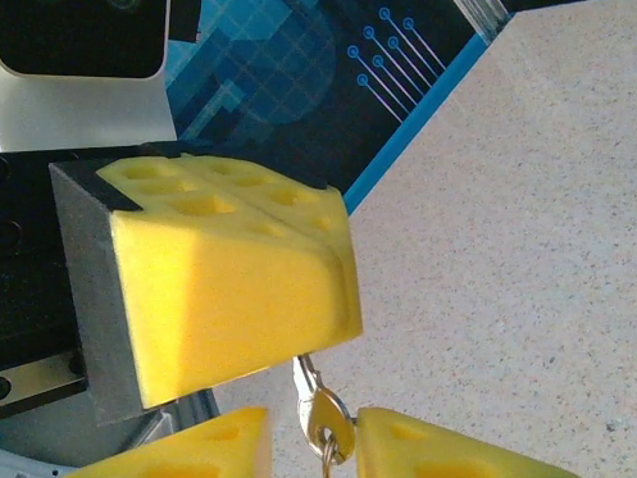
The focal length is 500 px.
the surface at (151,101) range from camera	15 centimetres
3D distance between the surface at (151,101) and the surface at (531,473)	13 centimetres
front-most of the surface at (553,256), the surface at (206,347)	The surface at (206,347)
